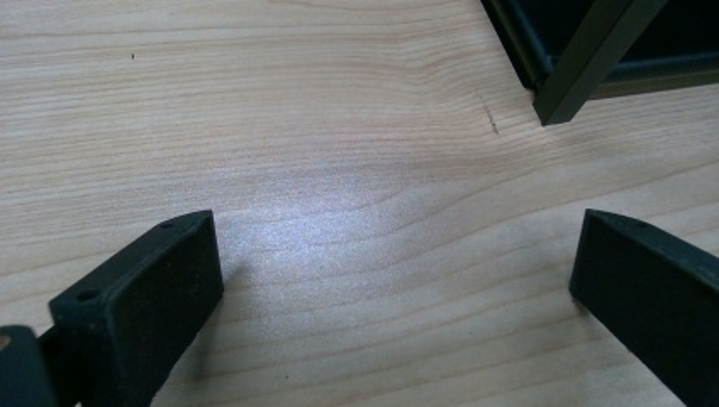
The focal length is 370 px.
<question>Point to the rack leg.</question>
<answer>585,58</answer>
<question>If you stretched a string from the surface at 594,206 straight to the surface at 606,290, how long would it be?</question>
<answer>6.3 centimeters</answer>
